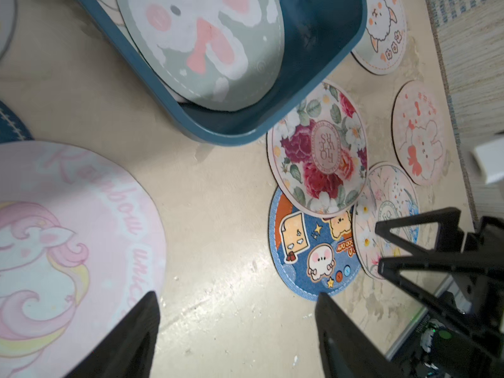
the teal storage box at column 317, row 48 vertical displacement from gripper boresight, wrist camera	Up 10.9 cm.
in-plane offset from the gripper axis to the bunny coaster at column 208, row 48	Left 3.6 cm / up 10.5 cm.
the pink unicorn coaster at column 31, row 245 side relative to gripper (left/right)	Left.
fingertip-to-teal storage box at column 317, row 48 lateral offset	Right 8.6 cm.
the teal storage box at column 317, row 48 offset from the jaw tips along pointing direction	23.2 cm.
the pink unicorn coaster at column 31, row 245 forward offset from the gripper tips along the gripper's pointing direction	6.0 cm.
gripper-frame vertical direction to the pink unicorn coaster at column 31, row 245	Down.
